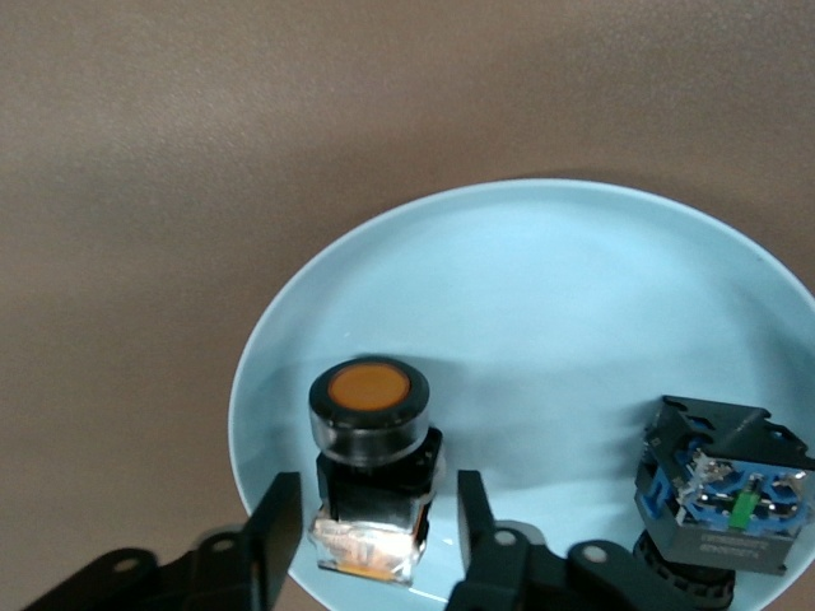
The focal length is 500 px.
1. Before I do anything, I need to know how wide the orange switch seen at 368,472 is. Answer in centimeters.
3.7cm
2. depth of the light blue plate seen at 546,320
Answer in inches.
5.7in
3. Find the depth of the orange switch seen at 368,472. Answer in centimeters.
14.4cm
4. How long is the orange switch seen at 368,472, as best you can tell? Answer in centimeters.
7.2cm
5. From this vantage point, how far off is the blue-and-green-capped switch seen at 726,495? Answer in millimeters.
131mm
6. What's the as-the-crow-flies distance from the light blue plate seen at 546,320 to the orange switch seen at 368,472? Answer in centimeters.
6.9cm
